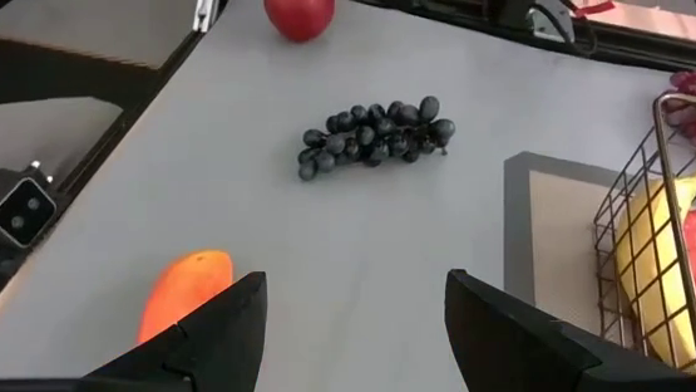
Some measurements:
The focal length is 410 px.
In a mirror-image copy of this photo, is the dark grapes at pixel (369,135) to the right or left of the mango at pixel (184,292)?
left
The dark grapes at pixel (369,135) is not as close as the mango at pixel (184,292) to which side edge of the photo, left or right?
left
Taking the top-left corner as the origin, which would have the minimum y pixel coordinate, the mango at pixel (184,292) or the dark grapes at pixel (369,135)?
the dark grapes
